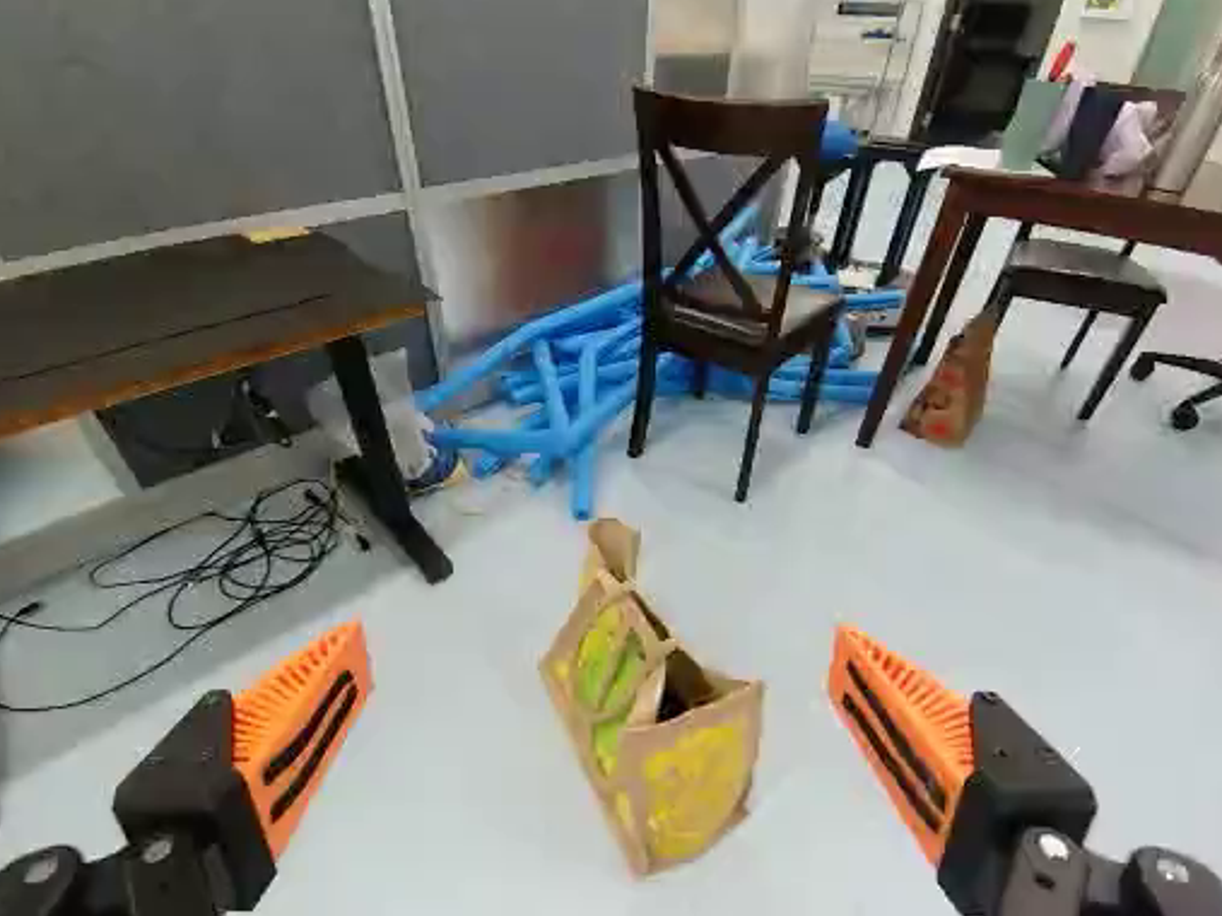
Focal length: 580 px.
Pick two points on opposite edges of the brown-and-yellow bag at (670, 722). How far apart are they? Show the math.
Actual size ≈ 49.6 cm
Opposite edges: (591, 553), (723, 835)
Size in pixels = √((723 − 591)² + (835 − 553)²) = 311 px
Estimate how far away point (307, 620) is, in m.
1.276
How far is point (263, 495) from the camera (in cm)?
159.6
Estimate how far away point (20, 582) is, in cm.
130.6
